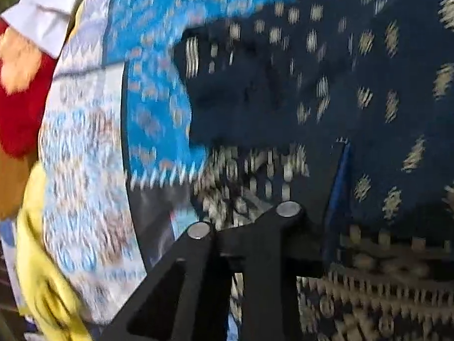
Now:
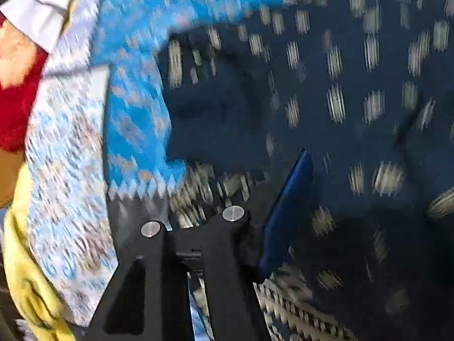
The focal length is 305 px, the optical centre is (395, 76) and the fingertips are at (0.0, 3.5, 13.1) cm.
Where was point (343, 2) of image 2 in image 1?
out of view
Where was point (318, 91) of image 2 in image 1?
[342, 71]
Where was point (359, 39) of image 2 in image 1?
[373, 25]
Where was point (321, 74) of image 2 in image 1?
[343, 56]
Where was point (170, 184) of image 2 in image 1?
[191, 171]
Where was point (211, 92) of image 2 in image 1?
[231, 79]
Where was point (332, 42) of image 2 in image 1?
[345, 27]
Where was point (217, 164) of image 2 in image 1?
[242, 144]
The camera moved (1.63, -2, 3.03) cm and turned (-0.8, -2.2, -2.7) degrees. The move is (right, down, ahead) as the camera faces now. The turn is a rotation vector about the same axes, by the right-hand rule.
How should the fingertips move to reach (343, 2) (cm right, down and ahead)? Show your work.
In image 1: out of view, so can't triangulate
Depth by eye ≈ 23.9 cm
Right of the camera ≈ -4.1 cm
Down from the camera ≈ -6.0 cm
Offset = (right, down, depth) − fingertips = (-4.1, -6.0, 23.9) − (0.0, 3.5, 13.1) = (-4.1, -9.5, 10.8) cm
Is that point where the fingertips would close? no
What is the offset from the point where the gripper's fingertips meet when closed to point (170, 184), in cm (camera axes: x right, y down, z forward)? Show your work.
In image 1: (191, 171)
Lens distortion: too large to triangulate
Depth by eye ≈ 19.8 cm
Right of the camera ≈ -19.4 cm
Down from the camera ≈ 9.4 cm
Offset = (right, down, depth) − fingertips = (-19.4, 9.4, 19.8) − (0.0, 3.5, 13.1) = (-19.4, 5.9, 6.7) cm
Is that point where the fingertips would close? no
